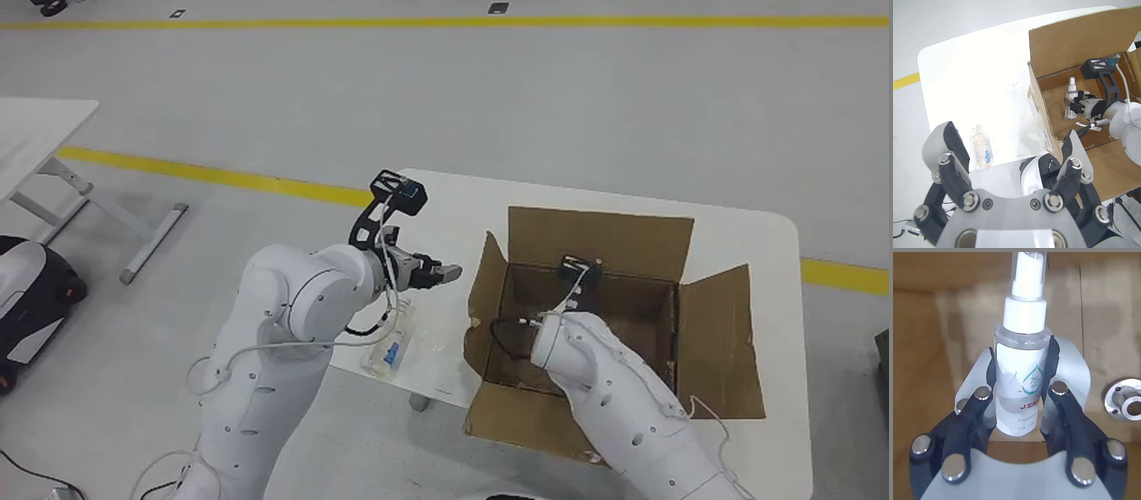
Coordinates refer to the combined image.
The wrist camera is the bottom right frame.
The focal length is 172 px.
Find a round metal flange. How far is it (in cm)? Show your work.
Location: (1129, 400)
Opposite edges: (1128, 377), (1128, 420)
Size in the image = 420 - 377 = 43 px
Physical size: about 4.7 cm
Distance = focal length * physical size / size in the image = 172 * 4.7 / 43 = 18.8 cm
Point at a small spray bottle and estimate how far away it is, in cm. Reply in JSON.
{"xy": [1023, 311], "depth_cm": 10.2}
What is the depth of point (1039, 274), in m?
0.10
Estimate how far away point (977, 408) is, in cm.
8.3
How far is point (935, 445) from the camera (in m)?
0.07
